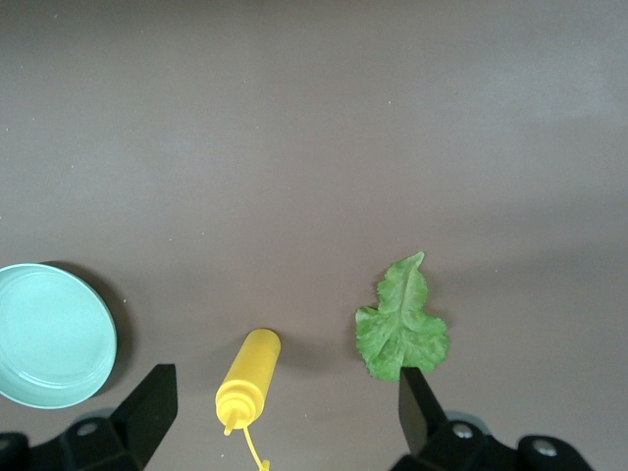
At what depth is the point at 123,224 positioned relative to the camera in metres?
0.479

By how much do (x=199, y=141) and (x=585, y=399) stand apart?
594mm

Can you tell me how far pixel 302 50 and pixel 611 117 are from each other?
14.36 inches

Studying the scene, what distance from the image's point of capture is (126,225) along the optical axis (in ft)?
1.573

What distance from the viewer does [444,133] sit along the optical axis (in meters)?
0.445

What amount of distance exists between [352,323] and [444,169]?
22.2 cm

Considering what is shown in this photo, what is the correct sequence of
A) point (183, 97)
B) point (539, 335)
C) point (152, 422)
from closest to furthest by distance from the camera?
point (152, 422) → point (183, 97) → point (539, 335)

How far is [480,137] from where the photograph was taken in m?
0.444

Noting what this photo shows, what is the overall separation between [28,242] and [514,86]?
631 mm

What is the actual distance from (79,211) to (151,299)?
0.144 metres

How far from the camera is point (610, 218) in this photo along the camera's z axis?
453mm

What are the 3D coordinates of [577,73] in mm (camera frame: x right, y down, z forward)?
(297, -186, 428)

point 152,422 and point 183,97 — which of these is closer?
point 152,422

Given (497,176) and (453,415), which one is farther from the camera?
(453,415)

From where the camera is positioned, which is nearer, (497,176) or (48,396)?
(497,176)

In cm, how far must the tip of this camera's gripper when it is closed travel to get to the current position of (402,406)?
4.9

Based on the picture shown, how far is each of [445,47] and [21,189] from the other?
0.548m

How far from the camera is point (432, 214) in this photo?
0.462m

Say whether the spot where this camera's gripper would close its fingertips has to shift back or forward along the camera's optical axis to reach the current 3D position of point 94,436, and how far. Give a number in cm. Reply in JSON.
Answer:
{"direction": "back", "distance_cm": 6.1}

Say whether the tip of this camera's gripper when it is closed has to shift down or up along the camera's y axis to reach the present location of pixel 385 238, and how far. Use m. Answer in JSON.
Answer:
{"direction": "up", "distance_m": 0.057}

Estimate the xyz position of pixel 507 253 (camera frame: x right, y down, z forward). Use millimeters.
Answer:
(236, 21, 465)

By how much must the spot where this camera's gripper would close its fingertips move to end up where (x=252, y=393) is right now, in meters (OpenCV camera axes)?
(-0.050, 0.090, 0.197)

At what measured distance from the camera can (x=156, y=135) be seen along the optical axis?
45.9 centimetres

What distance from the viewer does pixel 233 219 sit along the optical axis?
1.550 feet

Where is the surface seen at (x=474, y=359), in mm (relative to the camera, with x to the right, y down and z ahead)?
(205, 160, 491)

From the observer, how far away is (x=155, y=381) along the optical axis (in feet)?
0.436

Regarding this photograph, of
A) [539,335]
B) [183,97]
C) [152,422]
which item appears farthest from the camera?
[539,335]
